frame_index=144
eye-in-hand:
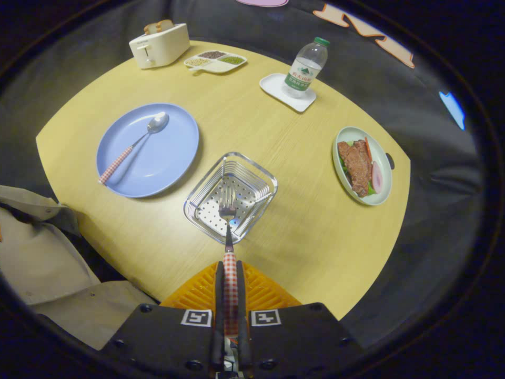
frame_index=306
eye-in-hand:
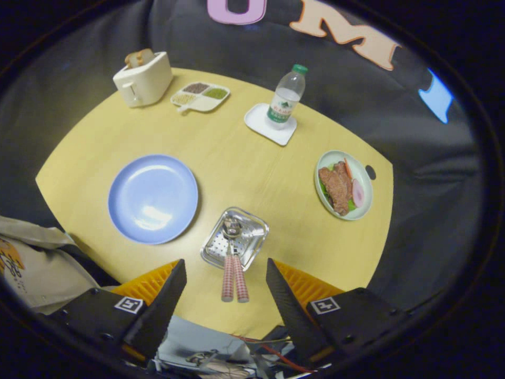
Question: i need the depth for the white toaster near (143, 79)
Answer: 0.303 m

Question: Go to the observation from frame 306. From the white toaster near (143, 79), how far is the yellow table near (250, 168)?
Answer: 0.419 m

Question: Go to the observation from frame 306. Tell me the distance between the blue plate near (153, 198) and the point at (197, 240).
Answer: 0.144 m

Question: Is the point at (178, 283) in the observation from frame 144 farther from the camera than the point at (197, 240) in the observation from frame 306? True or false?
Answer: false

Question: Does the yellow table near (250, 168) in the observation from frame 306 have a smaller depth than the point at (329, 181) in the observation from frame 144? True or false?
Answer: false

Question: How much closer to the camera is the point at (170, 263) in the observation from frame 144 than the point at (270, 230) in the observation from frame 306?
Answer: 0.111 m

